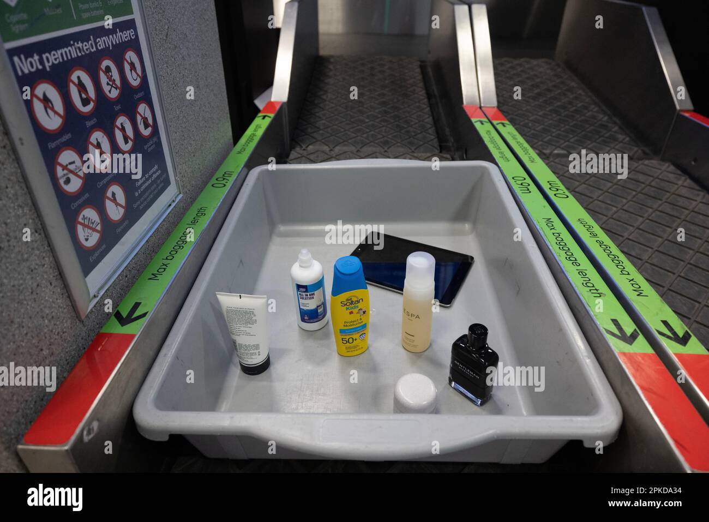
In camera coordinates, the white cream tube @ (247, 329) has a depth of 75 centimetres.
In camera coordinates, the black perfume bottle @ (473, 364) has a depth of 73 centimetres.
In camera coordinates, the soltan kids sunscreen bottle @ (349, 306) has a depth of 78 centimetres.
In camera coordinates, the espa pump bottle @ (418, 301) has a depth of 77 centimetres.
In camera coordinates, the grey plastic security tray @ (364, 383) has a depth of 79 centimetres.
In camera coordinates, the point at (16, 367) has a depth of 53 centimetres.
